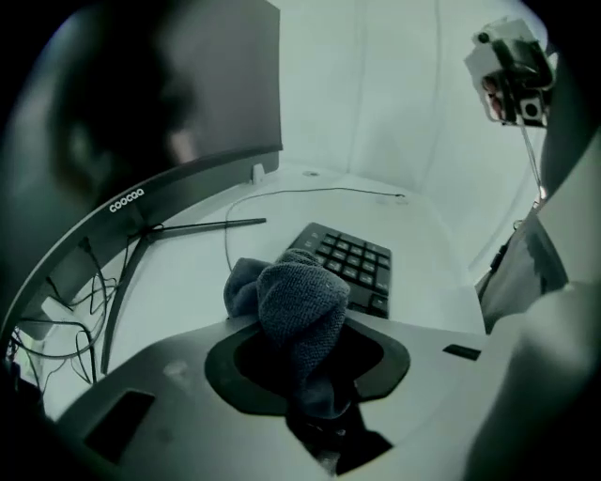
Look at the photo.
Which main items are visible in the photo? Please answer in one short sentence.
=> A monitor, a keyboard or keypad, a bunched cloth, some cables and parts of a gripper are visible.
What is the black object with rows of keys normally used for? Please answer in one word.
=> Typing
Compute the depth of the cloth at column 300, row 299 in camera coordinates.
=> 7.1 centimetres.
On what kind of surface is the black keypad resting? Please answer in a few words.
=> On a white table surface
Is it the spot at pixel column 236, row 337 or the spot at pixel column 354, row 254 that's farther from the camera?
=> The spot at pixel column 354, row 254.
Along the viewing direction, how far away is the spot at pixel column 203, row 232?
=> 21.4 centimetres.
